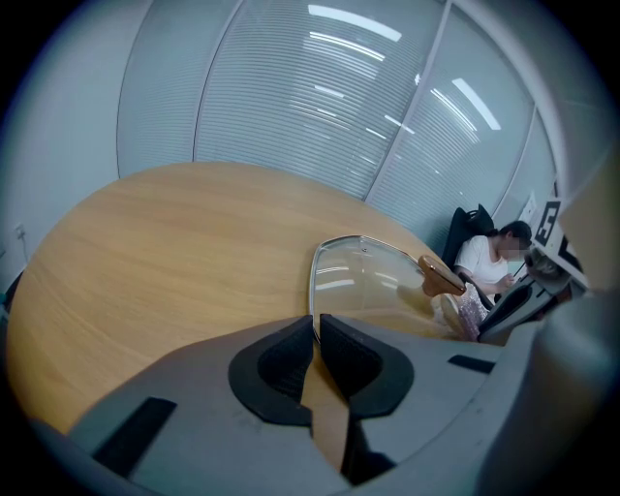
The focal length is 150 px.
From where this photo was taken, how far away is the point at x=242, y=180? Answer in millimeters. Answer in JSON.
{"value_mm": 364}
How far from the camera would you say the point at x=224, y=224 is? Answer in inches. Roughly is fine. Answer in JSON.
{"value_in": 7}
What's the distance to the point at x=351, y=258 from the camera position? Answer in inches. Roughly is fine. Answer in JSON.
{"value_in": 9}
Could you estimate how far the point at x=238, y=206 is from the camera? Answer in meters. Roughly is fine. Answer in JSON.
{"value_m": 0.24}
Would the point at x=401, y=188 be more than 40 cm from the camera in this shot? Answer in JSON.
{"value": true}
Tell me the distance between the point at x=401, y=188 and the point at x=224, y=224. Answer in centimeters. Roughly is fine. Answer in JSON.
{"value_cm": 84}
